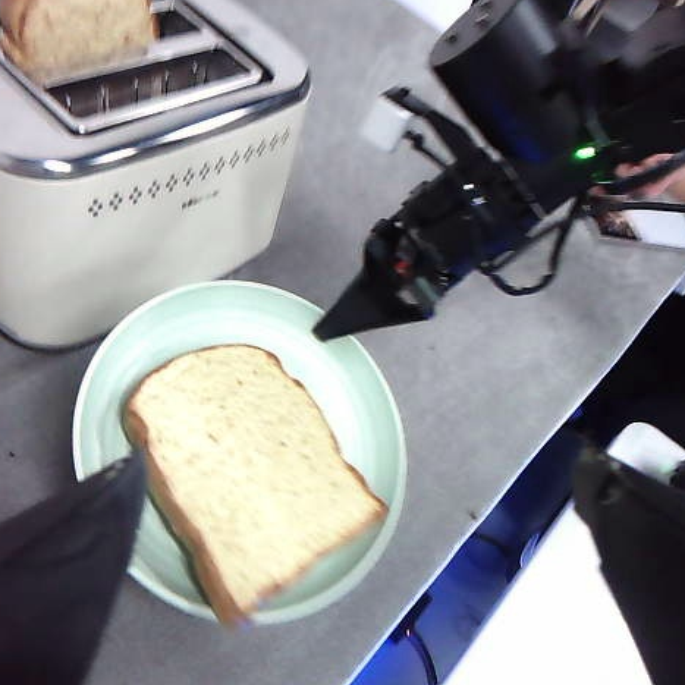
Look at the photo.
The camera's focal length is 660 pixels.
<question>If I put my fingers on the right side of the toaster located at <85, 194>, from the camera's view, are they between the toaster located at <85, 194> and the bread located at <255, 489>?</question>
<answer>Yes</answer>
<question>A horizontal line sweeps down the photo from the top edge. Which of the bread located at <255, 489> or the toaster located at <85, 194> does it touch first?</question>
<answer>The toaster</answer>
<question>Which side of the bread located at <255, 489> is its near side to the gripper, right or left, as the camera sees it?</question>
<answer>Right</answer>
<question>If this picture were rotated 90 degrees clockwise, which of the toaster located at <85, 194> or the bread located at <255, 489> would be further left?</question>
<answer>The bread</answer>
